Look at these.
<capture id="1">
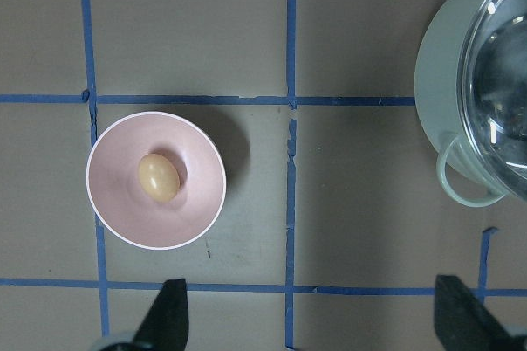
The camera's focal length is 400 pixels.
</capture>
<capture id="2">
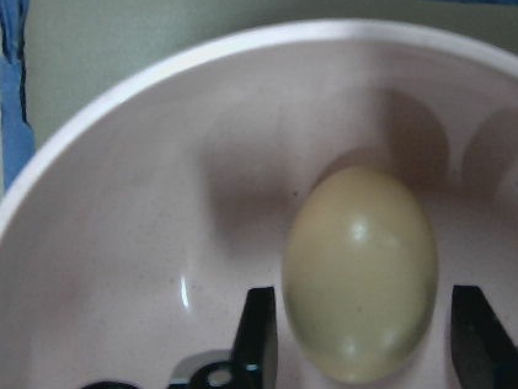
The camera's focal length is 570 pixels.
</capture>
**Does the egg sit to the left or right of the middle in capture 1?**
left

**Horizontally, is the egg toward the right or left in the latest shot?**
right

